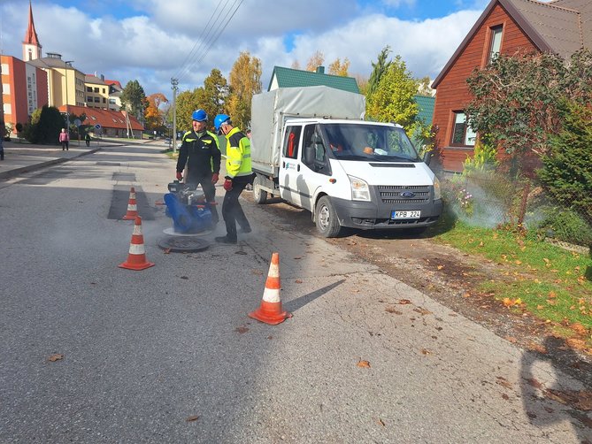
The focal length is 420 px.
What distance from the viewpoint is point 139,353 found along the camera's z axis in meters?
3.32

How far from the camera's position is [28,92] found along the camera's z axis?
61.6 metres

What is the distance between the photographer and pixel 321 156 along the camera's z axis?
7957 millimetres

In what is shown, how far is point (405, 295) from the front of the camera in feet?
16.7

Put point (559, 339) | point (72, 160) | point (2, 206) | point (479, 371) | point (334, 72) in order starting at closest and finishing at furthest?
1. point (479, 371)
2. point (559, 339)
3. point (2, 206)
4. point (72, 160)
5. point (334, 72)

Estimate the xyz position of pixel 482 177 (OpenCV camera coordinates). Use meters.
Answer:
(4.03, -0.97, 9.00)

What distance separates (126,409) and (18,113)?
212 feet

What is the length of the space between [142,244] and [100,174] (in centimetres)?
1358

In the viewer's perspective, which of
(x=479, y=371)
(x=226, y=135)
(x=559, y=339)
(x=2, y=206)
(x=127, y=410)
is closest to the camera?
(x=127, y=410)

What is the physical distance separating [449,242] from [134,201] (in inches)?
249

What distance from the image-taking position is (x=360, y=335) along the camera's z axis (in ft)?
12.9

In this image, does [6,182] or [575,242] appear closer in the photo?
[575,242]

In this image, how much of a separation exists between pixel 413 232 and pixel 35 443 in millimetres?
7280

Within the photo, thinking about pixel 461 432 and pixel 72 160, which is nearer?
pixel 461 432

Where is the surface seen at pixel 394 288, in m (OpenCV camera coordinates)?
(1.26, 0.85, 5.33)

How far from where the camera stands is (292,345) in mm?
3641

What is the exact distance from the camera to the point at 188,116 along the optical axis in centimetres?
4970

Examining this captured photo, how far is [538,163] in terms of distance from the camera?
9732mm

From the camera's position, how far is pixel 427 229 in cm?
889

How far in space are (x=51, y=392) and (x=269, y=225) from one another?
6308 millimetres

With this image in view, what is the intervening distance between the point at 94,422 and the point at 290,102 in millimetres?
8874

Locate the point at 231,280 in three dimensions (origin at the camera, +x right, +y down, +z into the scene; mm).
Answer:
(-804, 732, 5183)
